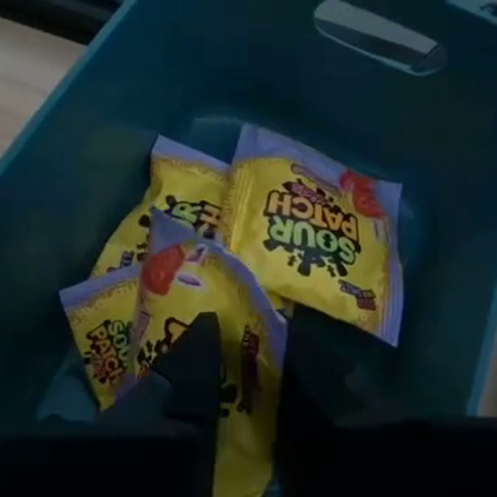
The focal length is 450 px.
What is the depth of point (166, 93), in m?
0.174
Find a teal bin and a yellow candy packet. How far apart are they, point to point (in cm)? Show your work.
Teal bin: at (481, 130), depth ≈ 15.5 cm
Yellow candy packet: at (309, 213), depth ≈ 17.0 cm
Offset across the image ≈ 6.2 cm
Depth offset = 17.0 - 15.5 = 1.5 cm
Distance = √(offset across the image² + depth offset²) = √(6.2² + 1.5²) = 6.4 cm
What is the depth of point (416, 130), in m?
0.174
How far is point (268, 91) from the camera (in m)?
0.193
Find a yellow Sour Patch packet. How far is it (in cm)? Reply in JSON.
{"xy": [97, 301], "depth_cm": 16.3}
